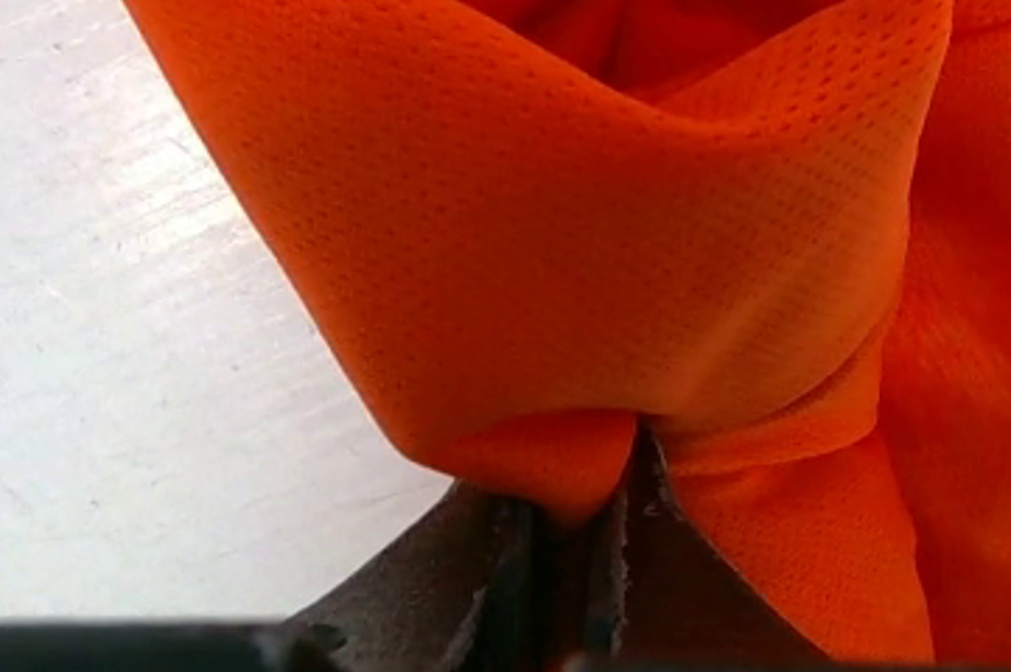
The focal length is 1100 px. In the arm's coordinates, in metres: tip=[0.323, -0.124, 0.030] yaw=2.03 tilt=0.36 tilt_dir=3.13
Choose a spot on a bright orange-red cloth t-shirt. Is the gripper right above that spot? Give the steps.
Bright orange-red cloth t-shirt: at (662, 138)
Where the gripper would land: (567, 349)
Offset right in the picture ≈ 0.003 m
Offset up in the picture ≈ 0.059 m
Picture right, in the arm's axes = (cos(yaw), sin(yaw)) = (cos(2.03), sin(2.03)) = (-0.443, 0.896)
Picture up, in the arm's axes = (-sin(yaw), cos(yaw)) = (-0.896, -0.443)
Move = offset right × picture right + offset up × picture up = 0.003 × (-0.443, 0.896) + 0.059 × (-0.896, -0.443) = (-0.054, -0.023) m
Goal = tip + move = (0.323, -0.124) + (-0.054, -0.023) = (0.269, -0.147) m
Length of the move = √((-0.054)² + (-0.023)²) = 0.059 m
Lined up (within 0.02 m)? 0.059 ≥ 0.02, so no
